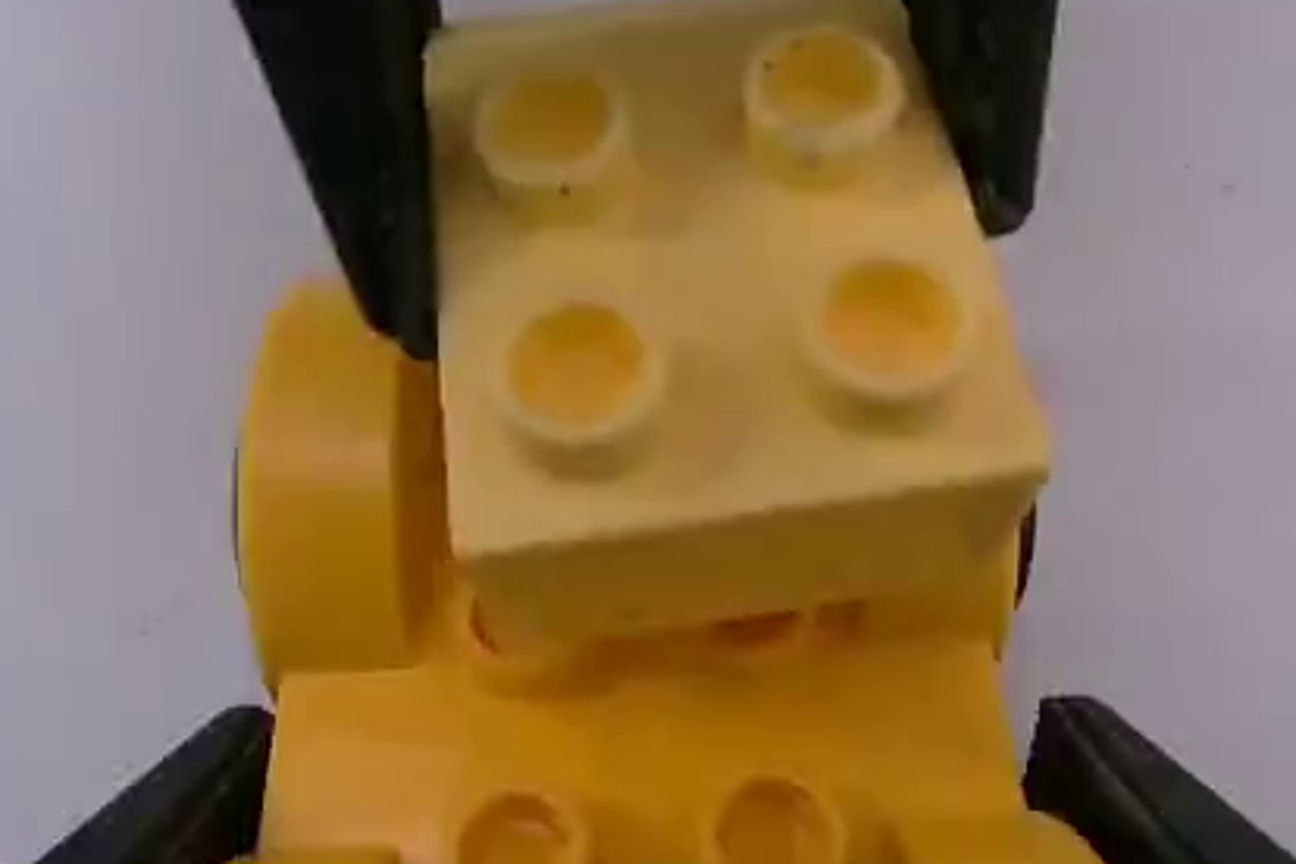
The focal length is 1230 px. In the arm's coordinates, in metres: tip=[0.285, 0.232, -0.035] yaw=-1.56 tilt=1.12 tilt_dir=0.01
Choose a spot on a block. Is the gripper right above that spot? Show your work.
Block: pixel (727, 295)
Going straight down, the gripper lands at: (676, 774)
Gap right in the image ~ 0.004 m
Gap up in the image ~ 0.013 m
Image right, in the arm's axes = (cos(yaw), sin(yaw)) = (cos(-1.56), sin(-1.56)) = (0.011, -1.000)
Image up, in the arm's axes = (-sin(yaw), cos(yaw)) = (1.000, 0.011)
Move = gap right * image right + gap up * image up = 0.004 * (0.011, -1.000) + 0.013 * (1.000, 0.011) = (0.013, -0.004) m
New position = tip + move = (0.285, 0.232) + (0.013, -0.004) = (0.298, 0.228) m
Distance to move = sqrt(0.013**2 + (-0.004)**2) = 0.014 m
Lined up (within 0.02 m)? 0.014 < 0.02, so yes
